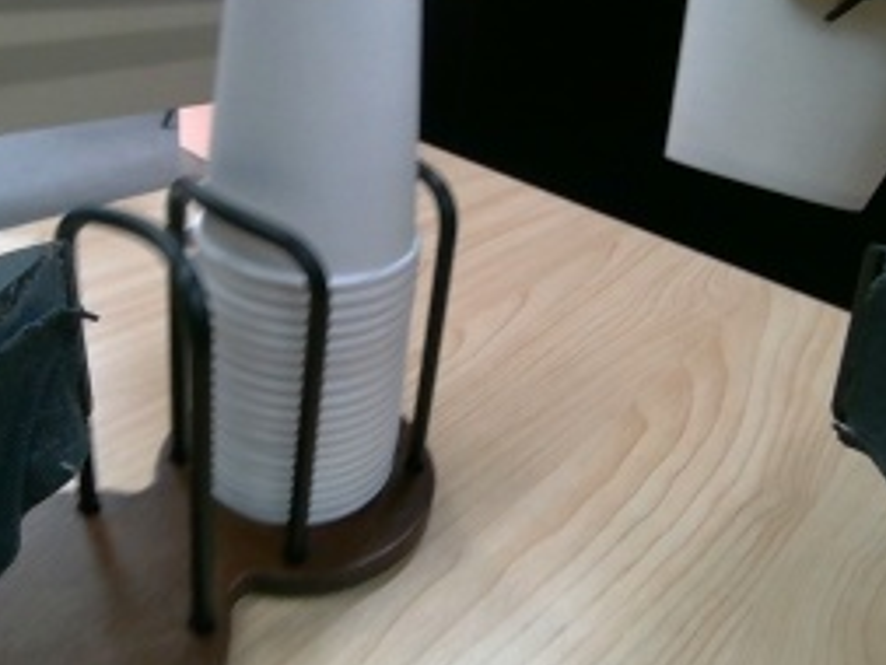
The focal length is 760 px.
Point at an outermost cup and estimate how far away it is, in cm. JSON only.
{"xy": [313, 162], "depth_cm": 21.2}
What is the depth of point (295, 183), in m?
0.21
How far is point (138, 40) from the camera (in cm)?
164.2
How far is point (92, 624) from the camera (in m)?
0.23
